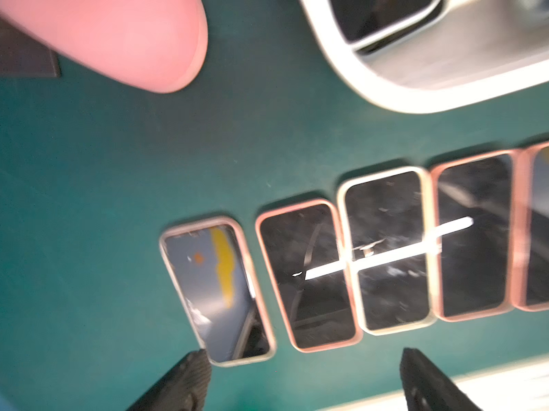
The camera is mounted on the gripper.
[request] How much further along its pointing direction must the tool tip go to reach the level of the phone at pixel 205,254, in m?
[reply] 0.127 m.
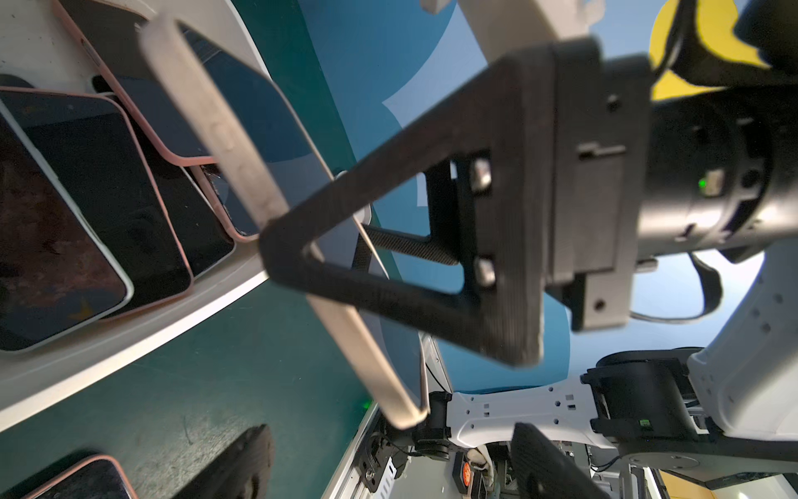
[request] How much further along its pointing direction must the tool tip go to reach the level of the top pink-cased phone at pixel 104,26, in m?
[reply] 0.212 m.
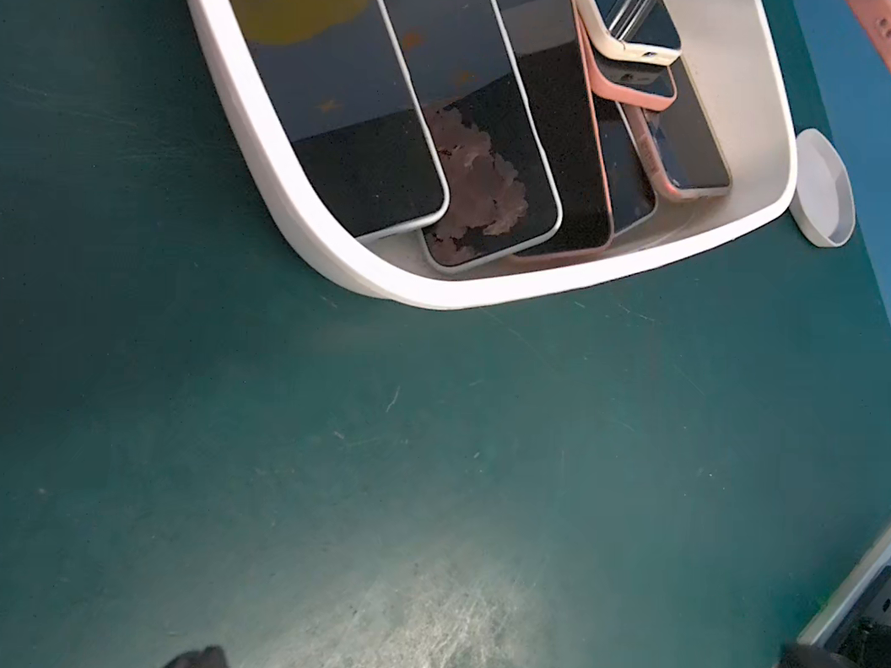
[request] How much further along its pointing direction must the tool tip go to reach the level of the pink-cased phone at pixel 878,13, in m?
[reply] 0.156 m.
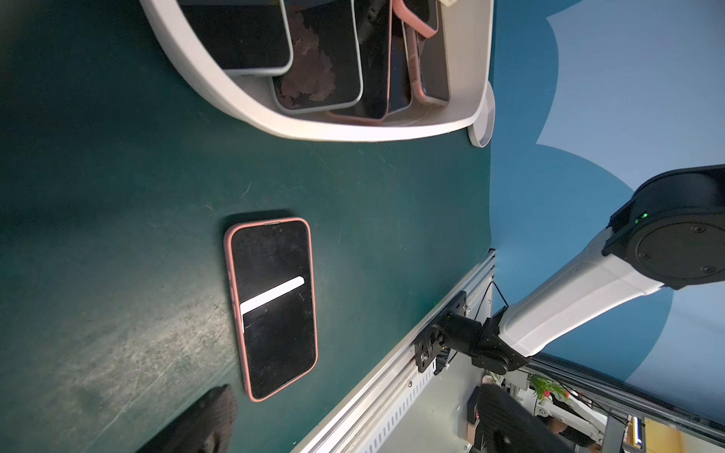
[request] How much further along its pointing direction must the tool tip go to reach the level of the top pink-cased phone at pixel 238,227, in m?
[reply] 0.114 m.
